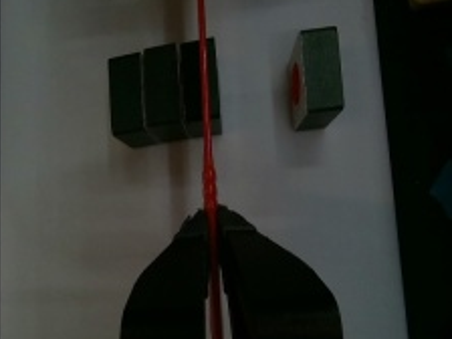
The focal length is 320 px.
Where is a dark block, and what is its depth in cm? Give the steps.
Location: (128, 126)
Edge pixels: (111, 104), (141, 99)
Apparent span = √((141 − 111)² + (104 − 99)²) = 30 px
Actual span ≈ 1.7 cm
Distance = focal length × actual span ÷ apparent span = 320 × 1.7 ÷ 30 = 18.1 cm
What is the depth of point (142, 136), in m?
0.182
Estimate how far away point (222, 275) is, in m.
0.122
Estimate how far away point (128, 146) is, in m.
0.204
